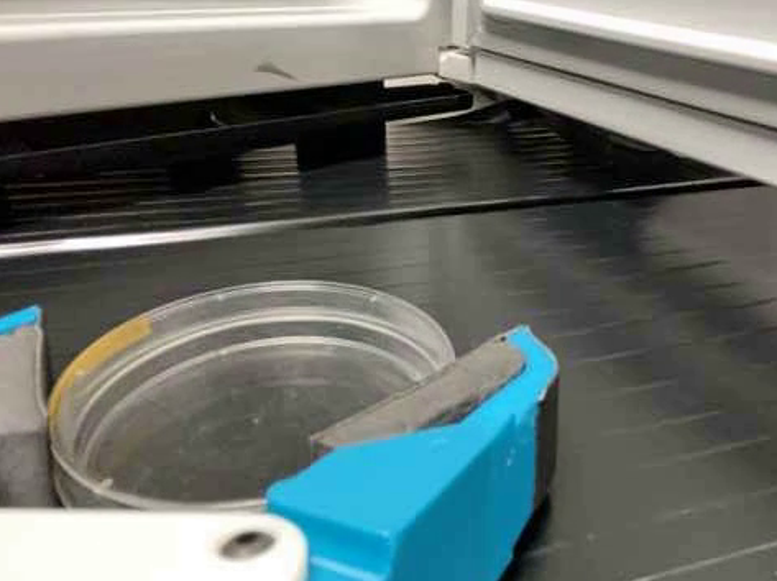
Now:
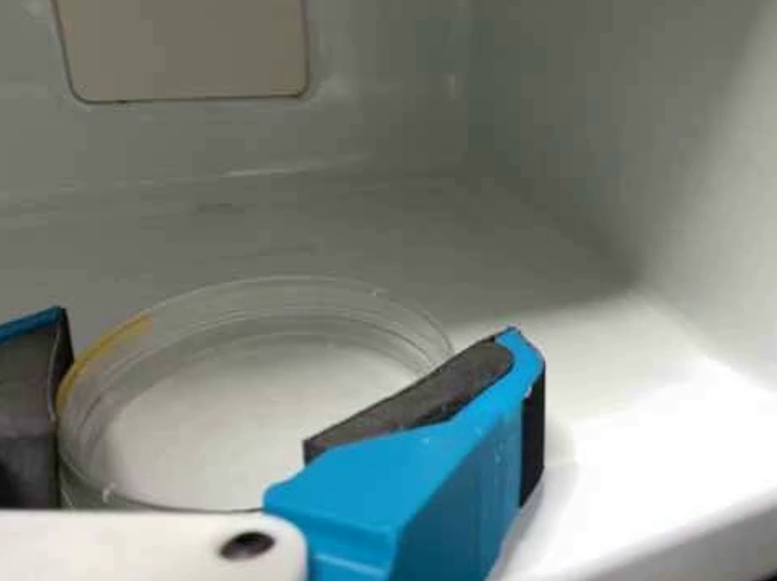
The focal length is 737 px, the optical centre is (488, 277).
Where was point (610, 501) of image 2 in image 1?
[300, 13]
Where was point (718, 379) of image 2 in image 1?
[364, 0]
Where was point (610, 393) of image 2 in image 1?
[305, 4]
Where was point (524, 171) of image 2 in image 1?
out of view
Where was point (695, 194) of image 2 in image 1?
out of view
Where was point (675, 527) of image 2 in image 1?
[332, 19]
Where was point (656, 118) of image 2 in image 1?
out of view
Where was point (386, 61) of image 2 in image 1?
out of view
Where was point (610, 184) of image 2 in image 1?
out of view
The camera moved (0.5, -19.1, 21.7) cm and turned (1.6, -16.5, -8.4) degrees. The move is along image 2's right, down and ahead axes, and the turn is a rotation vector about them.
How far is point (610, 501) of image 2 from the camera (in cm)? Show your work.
Match in image 1: (300, 13)
Lens distortion: small
With the camera's turn undone = (300, 13) rotated by (-1.6, 16.5, 8.4) degrees = (554, 33)
Disparity in y = 33 - 501 = -468 px
Pixels from centre = 33 - 277 = -244 px
Depth = (focal length * move down - pixels from centre * move ahead) / disparity = (737 * (-19.1) - (-244) * 21.7) / (-468) = (-14076.7 - (-5294.8)) / (-468) = -8781.9 / (-468) = 18.8 cm
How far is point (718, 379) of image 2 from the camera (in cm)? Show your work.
Match in image 1: (364, 0)
Lens distortion: small
With the camera's turn undone = (364, 0) rotated by (-1.6, 16.5, 8.4) degrees = (617, 24)
Disparity in y = 24 - 379 = -355 px
Pixels from centre = 24 - 277 = -253 px
Depth = (focal length * move down - pixels from centre * move ahead) / disparity = (737 * (-19.1) - (-253) * 21.7) / (-355) = (-14076.7 - (-5490.1)) / (-355) = -8586.6 / (-355) = 24.2 cm
